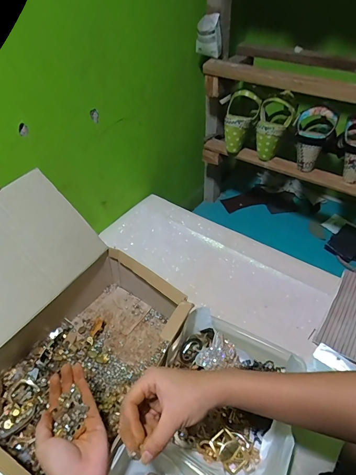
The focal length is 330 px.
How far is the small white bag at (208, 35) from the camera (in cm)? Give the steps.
Edge pixels: (208, 13), (208, 57)
True size ≈ 9.9 cm
Size in pixels = 57 - 13 = 44 px
Distance = focal length · true size / size in pixels = 330 · 9.9 / 44 = 74.2 cm
